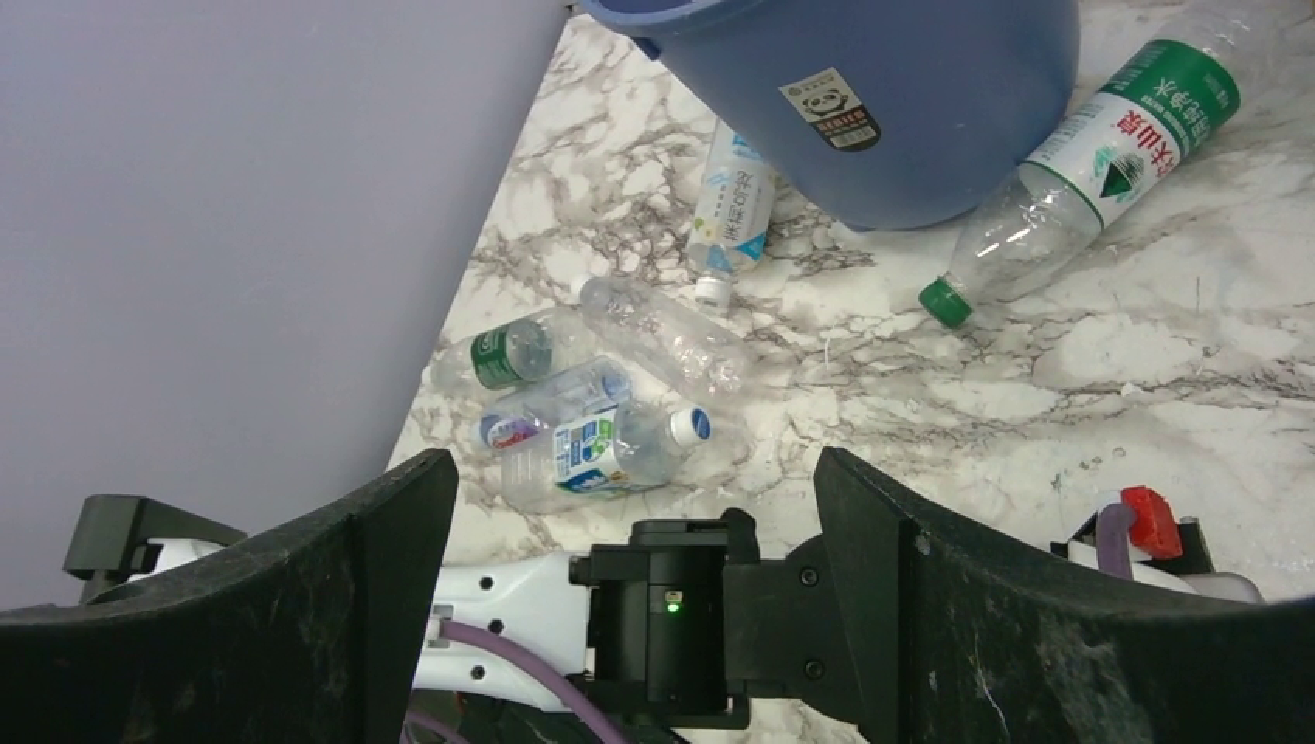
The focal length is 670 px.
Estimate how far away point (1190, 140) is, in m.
0.37
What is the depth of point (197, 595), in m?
0.07
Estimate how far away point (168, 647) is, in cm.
6.2
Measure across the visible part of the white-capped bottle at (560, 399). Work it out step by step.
Real span ≈ 16.6 cm
Edge pixels: (473, 433), (627, 373)
Apparent span = √((627 − 473)² + (433 − 373)²) = 165 px
